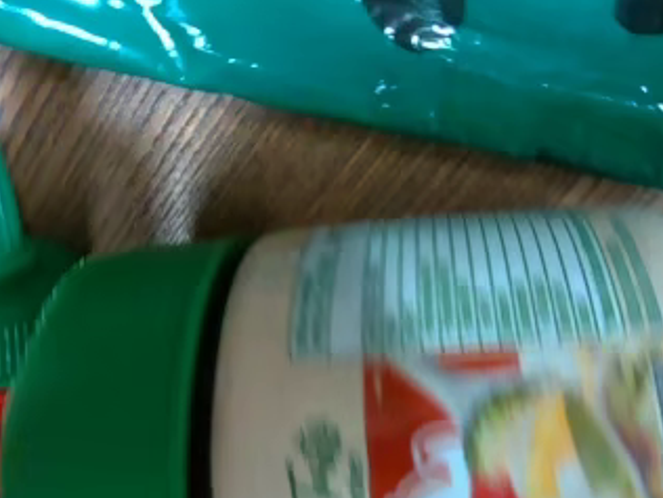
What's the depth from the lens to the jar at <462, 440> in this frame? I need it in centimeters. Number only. 7
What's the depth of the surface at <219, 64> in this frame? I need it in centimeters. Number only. 10
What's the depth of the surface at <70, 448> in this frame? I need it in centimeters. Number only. 7
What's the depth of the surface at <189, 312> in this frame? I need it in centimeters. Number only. 8
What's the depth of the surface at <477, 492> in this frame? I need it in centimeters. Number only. 6
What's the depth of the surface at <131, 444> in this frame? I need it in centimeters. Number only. 7
